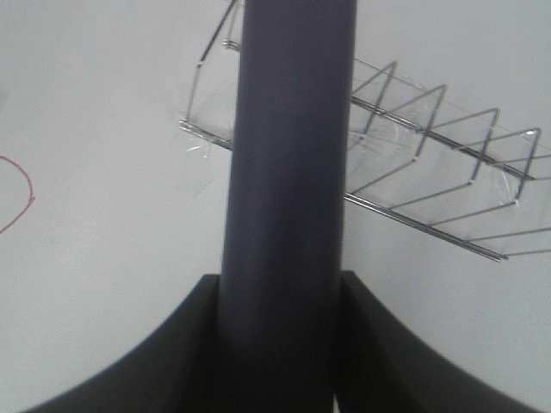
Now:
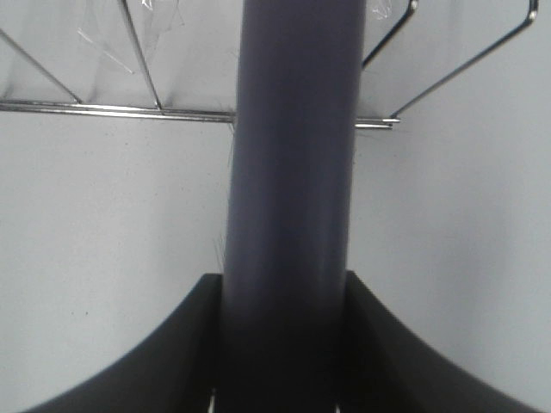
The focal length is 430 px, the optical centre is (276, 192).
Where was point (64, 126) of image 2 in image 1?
hidden
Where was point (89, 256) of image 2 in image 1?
hidden
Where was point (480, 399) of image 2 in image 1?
on the gripper
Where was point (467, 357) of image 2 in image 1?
out of view
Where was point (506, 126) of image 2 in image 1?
out of view
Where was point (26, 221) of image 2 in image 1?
hidden
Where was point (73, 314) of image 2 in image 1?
hidden
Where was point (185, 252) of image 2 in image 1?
hidden
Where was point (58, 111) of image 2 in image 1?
hidden
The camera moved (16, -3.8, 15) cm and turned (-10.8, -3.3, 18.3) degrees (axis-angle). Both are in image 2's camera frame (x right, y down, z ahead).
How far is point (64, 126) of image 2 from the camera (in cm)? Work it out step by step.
Same point in image 1: hidden, so can't triangulate
Estimated depth ≈ 21.2 cm
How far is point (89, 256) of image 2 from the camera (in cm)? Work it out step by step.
Same point in image 1: hidden, so can't triangulate
Estimated depth ≈ 21.2 cm
